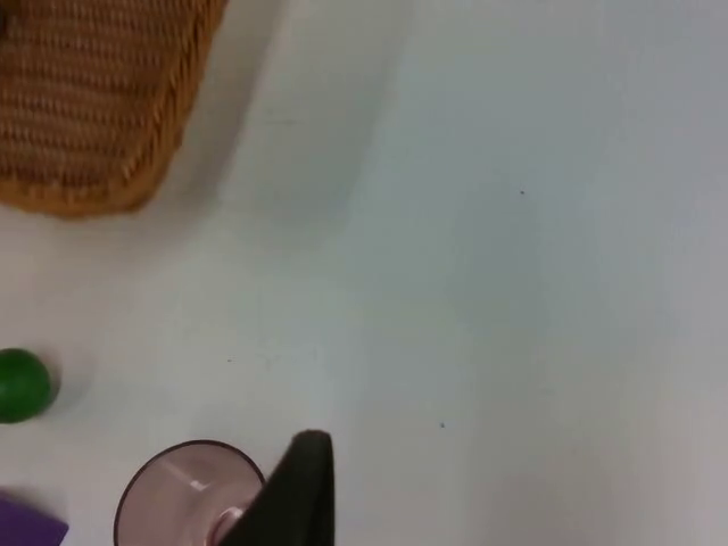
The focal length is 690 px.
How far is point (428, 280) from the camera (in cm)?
44.7
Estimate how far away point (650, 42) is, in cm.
51.4
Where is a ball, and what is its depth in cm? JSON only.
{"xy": [23, 386], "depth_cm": 40.6}
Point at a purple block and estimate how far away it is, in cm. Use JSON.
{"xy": [29, 529], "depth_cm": 38.7}
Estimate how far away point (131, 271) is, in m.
0.471
